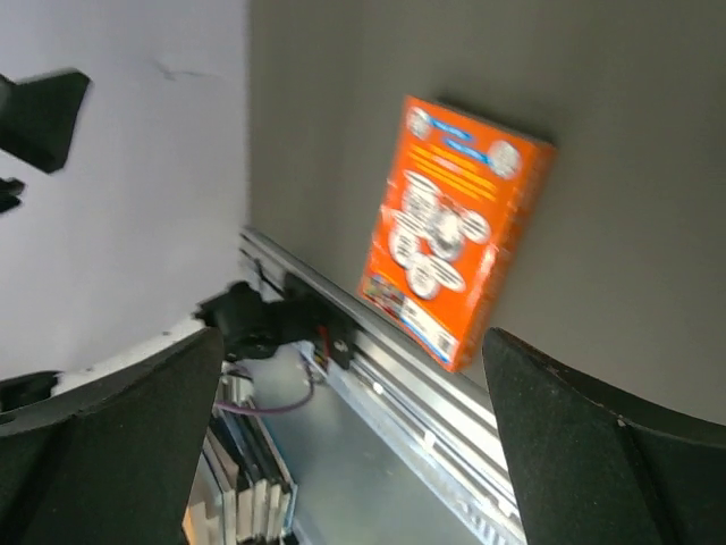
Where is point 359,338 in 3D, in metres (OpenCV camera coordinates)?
(-0.005, 0.075, 0.535)

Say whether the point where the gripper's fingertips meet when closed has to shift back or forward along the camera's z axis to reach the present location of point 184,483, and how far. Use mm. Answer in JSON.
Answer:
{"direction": "back", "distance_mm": 33}

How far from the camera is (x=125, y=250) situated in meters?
0.752

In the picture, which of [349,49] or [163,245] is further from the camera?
[163,245]

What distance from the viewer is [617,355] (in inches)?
10.92

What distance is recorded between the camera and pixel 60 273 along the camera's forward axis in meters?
0.707

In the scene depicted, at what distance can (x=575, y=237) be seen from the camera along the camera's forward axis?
11.40 inches

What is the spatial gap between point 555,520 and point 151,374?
95 millimetres

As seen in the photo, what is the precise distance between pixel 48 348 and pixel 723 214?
888 mm

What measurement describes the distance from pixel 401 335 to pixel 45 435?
412 mm

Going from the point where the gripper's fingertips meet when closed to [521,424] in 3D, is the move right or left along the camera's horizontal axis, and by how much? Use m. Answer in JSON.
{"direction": "right", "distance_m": 0.045}

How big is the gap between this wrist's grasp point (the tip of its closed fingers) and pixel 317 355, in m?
0.497

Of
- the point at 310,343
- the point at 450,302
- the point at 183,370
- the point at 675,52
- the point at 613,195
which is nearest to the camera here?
the point at 183,370

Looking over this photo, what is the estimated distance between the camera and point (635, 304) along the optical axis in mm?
264

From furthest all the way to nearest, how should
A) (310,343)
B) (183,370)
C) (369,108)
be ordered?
(310,343)
(369,108)
(183,370)

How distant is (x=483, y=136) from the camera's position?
12.25 inches

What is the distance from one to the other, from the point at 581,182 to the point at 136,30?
2.229 feet

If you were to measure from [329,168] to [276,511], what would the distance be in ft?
2.020

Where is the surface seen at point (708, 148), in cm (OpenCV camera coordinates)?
(17.6, -6.5, 22.4)

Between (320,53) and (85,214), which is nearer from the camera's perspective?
(320,53)

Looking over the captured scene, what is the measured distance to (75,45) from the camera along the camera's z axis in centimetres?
62.2

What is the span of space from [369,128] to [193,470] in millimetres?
401

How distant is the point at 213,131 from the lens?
0.766 m

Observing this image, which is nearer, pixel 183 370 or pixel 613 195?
pixel 183 370

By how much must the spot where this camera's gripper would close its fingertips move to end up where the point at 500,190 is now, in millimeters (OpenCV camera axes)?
(99, -80, 158)

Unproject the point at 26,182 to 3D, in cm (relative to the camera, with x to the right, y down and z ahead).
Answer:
(-49.3, -13.8, 64.4)

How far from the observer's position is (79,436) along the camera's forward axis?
0.072m
